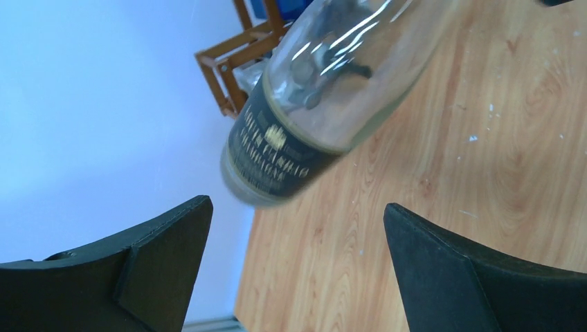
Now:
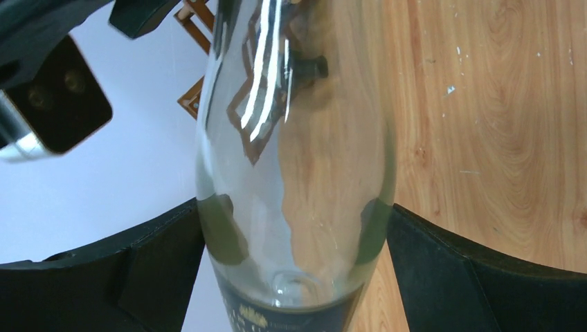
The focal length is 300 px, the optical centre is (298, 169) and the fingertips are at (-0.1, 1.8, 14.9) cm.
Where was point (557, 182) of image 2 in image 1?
[544, 243]
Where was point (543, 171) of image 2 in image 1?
[534, 231]
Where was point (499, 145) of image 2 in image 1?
[502, 199]
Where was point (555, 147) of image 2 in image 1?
[552, 214]
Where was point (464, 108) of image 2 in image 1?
[480, 158]
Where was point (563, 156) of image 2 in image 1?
[556, 224]
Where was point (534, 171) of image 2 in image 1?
[526, 229]
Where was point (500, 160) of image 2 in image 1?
[500, 211]
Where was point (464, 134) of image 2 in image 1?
[473, 179]
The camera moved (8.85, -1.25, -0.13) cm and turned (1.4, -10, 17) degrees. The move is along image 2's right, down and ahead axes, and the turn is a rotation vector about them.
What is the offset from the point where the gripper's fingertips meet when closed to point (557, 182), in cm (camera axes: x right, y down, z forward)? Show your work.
Match in image 1: (544, 243)
Lens distortion: small
Without the rotation = (544, 243) rotated by (-1.4, 10, -17) degrees = (664, 167)
Shift in x = 664 - 557 = 107 px
Pixels from centre = 664 - 298 = 366 px
Depth = (focal length · move right - pixels from centre · move ahead) / shift = (300 · 8.85 - 366 · (-0.13)) / 107 = (2655 - (-47.58)) / 107 = 2702.58 / 107 = 25.3 cm
Right of the camera ≈ 22.2 cm
Down from the camera ≈ 1.2 cm
Offset = (right, down, depth) - fingertips = (22.2, 1.2, 25.3) - (-0.1, 1.8, 14.9) = (22.3, -0.6, 10.4) cm
Between the fingers? no
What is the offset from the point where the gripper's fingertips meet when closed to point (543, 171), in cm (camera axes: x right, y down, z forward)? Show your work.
Match in image 1: (534, 231)
Lens distortion: small
Without the rotation = (534, 231) rotated by (-1.4, 10, -17) degrees = (645, 157)
Shift in x = 645 - 543 = 102 px
Pixels from centre = 645 - 298 = 347 px
Depth = (focal length · move right - pixels from centre · move ahead) / shift = (300 · 8.85 - 347 · (-0.13)) / 102 = (2655 - (-45.11)) / 102 = 2700.11 / 102 = 26.5 cm
Right of the camera ≈ 21.9 cm
Down from the camera ≈ 0.2 cm
Offset = (right, down, depth) - fingertips = (21.9, 0.2, 26.5) - (-0.1, 1.8, 14.9) = (22.0, -1.6, 11.6) cm
Between the fingers? no
